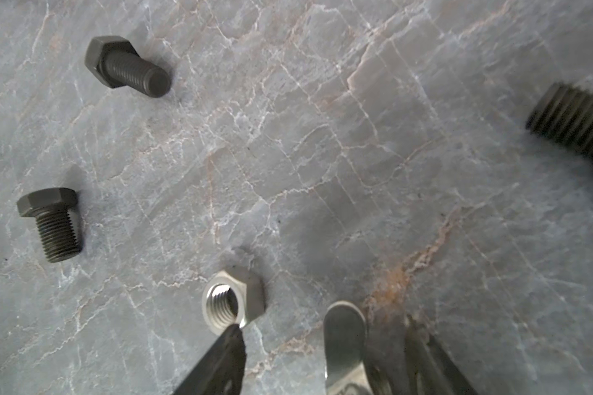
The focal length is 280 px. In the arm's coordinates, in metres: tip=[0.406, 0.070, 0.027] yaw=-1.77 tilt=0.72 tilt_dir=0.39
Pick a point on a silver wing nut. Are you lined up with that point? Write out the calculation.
Silver wing nut: at (345, 351)
Spot straight below the gripper: (332, 329)
Error right in the picture: about 0.006 m
Error up in the picture: about -0.006 m
Picture right, in the arm's axes = (cos(yaw), sin(yaw)) = (cos(-1.77), sin(-1.77)) = (-0.198, -0.980)
Picture up, in the arm's axes = (-sin(yaw), cos(yaw)) = (0.980, -0.198)
Move = error right * picture right + error up * picture up = 0.006 * (-0.198, -0.980) + (-0.006) * (0.980, -0.198) = (-0.007, -0.005) m
Target = tip + move = (0.406, 0.070) + (-0.007, -0.005) = (0.399, 0.065) m
Length of the move = sqrt((-0.007)^2 + (-0.005)^2) = 0.009 m
Lined up (within 0.02 m)? 0.009 < 0.02, so yes
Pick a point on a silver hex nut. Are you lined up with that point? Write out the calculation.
Silver hex nut: at (234, 299)
Spot straight below the gripper: (332, 329)
Error right in the picture: about -0.047 m
Error up in the picture: about 0.004 m
Picture right, in the arm's axes = (cos(yaw), sin(yaw)) = (cos(-1.77), sin(-1.77)) = (-0.198, -0.980)
Picture up, in the arm's axes = (-sin(yaw), cos(yaw)) = (0.980, -0.198)
Move = error right * picture right + error up * picture up = -0.047 * (-0.198, -0.980) + 0.004 * (0.980, -0.198) = (0.013, 0.045) m
Target = tip + move = (0.406, 0.070) + (0.013, 0.045) = (0.419, 0.115) m
Length of the move = sqrt(0.013^2 + 0.045^2) = 0.047 m
Lined up (within 0.02 m)? 0.047 >= 0.02, so no
